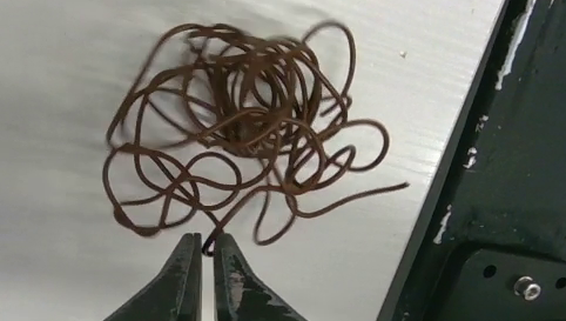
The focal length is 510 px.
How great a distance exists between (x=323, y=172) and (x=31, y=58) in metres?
0.116

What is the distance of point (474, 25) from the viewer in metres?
0.207

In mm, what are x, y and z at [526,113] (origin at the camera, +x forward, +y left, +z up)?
(224, -99, 19)

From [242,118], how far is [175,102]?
0.081 feet

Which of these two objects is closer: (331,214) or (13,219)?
(13,219)

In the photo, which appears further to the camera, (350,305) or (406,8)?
(350,305)

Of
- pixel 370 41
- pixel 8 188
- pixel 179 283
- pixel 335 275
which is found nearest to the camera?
pixel 179 283

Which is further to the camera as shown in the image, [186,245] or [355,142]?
[355,142]

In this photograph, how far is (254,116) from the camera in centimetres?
18.4

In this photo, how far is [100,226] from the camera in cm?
18.6

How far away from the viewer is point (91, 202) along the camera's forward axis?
0.182 metres

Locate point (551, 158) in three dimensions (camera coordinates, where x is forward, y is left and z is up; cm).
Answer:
(23.4, -11.4, 0.1)

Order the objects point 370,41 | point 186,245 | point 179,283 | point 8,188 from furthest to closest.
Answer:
1. point 370,41
2. point 8,188
3. point 186,245
4. point 179,283

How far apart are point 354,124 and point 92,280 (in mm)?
120

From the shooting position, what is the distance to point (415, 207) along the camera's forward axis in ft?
0.738

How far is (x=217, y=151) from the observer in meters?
0.185

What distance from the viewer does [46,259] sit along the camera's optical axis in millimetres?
183

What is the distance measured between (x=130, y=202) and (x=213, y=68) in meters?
0.059

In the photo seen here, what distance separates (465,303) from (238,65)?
150 mm

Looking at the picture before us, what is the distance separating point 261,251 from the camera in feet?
0.687

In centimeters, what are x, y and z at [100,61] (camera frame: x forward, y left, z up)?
(16.9, 6.3, 3.4)

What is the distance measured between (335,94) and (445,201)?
0.241 ft

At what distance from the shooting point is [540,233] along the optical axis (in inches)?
9.60
